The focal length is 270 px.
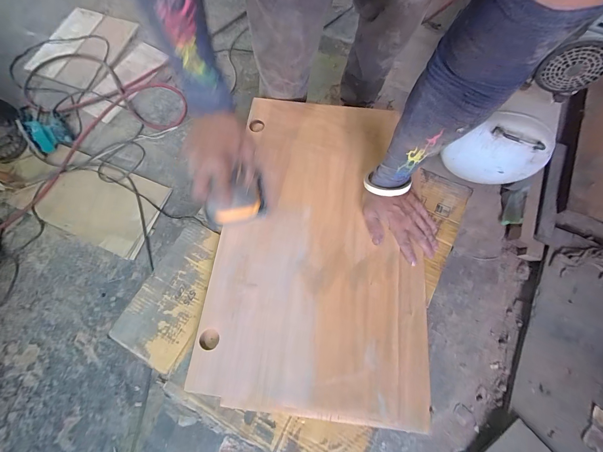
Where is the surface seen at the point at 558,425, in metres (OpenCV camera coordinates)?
(0.735, 0.571, 0.775)

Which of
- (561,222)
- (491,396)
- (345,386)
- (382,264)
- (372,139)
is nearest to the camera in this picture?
(345,386)

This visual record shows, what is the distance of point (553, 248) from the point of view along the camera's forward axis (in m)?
0.924

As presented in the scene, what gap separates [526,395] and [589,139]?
105.2 centimetres

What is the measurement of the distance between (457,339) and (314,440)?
61.8cm

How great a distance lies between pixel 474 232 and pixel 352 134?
0.682 meters

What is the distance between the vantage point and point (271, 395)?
1.441 ft

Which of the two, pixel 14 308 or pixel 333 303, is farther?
pixel 14 308

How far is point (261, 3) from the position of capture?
1.568ft

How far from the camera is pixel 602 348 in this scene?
82.7 cm

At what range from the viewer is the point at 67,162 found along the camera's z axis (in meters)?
1.061

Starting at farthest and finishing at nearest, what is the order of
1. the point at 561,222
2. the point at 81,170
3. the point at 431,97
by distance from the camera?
the point at 81,170 → the point at 561,222 → the point at 431,97

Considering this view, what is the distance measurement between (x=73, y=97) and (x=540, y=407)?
2.066 metres

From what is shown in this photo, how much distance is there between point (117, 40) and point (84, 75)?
0.230 metres

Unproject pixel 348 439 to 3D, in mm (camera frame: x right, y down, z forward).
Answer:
(79, 357, 453)

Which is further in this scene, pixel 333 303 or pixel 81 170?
pixel 81 170

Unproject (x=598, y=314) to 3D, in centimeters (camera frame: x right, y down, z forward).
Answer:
(97.6, 29.1, 88.8)

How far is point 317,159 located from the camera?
1.950ft

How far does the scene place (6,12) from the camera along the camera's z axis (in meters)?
1.453

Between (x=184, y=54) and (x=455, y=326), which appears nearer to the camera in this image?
(x=184, y=54)

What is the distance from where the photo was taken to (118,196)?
1.004 metres

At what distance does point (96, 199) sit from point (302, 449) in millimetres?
1046

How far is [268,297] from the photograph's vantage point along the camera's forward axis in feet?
1.623
